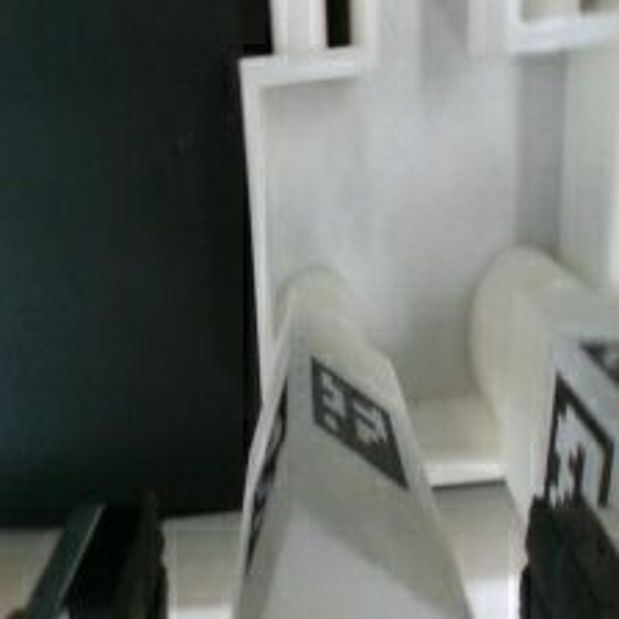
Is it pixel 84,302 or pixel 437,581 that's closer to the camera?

pixel 437,581

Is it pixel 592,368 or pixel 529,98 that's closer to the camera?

pixel 592,368

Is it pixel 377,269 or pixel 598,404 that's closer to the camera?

pixel 598,404

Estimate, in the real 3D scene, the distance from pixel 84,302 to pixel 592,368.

~147 millimeters

